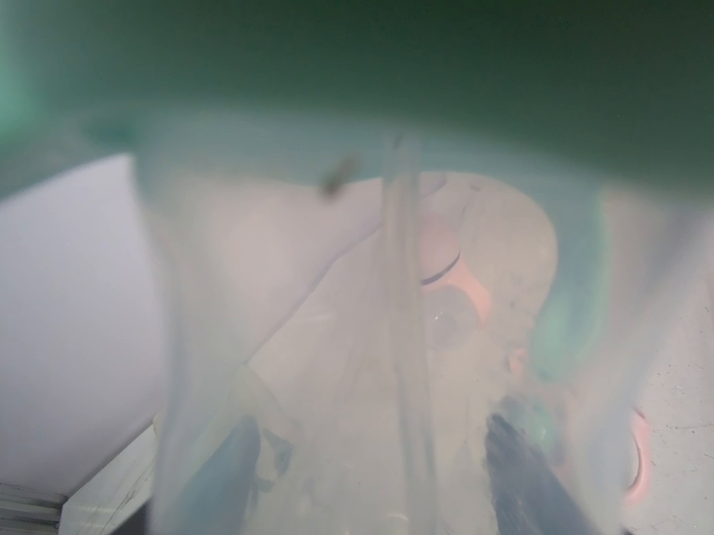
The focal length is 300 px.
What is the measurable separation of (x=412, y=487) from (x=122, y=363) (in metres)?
0.471

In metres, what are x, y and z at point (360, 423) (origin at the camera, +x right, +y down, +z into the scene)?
(0.004, 0.154, 0.319)

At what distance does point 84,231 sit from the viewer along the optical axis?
0.403 meters

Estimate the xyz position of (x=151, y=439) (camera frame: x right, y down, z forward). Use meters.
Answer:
(-0.323, 0.255, 0.498)

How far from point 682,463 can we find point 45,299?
69.8 centimetres

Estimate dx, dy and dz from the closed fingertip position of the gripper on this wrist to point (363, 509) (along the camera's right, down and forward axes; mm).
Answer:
(1, 141, 158)

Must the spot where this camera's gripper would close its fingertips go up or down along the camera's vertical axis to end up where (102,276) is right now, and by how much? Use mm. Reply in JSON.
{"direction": "up", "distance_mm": 38}

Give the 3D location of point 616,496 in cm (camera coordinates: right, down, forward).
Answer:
(21.2, 17.5, 23.6)

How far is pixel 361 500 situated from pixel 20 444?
53.8 centimetres

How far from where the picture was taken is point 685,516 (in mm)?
215

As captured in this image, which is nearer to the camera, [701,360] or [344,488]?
[344,488]

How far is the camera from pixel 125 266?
1.450 ft

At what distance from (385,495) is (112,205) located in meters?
0.485

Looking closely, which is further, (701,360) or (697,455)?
(701,360)

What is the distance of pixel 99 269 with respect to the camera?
0.427 m

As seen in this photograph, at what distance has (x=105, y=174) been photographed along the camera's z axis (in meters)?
0.390

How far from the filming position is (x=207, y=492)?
75 millimetres

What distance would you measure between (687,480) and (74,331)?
69.3 centimetres

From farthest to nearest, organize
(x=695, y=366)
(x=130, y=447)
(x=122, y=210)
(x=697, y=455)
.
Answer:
(x=130, y=447) → (x=122, y=210) → (x=695, y=366) → (x=697, y=455)

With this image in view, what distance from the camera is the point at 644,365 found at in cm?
28.0

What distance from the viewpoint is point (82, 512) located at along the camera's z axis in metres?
0.467

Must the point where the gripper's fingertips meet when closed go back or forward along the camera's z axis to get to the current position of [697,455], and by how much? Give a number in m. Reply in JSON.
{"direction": "forward", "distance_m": 0.134}

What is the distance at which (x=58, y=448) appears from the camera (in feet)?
1.624

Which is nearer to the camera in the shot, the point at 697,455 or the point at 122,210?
the point at 697,455

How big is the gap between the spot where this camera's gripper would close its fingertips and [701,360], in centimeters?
35.7

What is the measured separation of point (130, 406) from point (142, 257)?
254 millimetres

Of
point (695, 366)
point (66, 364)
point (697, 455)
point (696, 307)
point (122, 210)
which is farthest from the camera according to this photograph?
point (66, 364)
